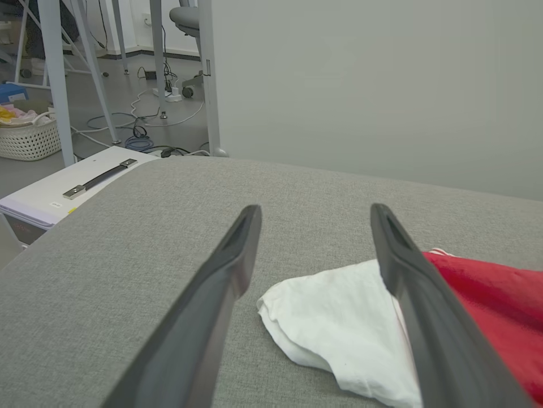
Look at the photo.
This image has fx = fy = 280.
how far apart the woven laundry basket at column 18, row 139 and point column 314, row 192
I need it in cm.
119.1

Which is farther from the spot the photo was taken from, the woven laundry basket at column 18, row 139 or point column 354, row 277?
woven laundry basket at column 18, row 139

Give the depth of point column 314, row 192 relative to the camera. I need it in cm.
37.1

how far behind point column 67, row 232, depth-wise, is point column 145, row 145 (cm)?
94.8

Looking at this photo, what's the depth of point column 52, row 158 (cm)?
112.7

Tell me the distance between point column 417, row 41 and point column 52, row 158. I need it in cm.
129.4

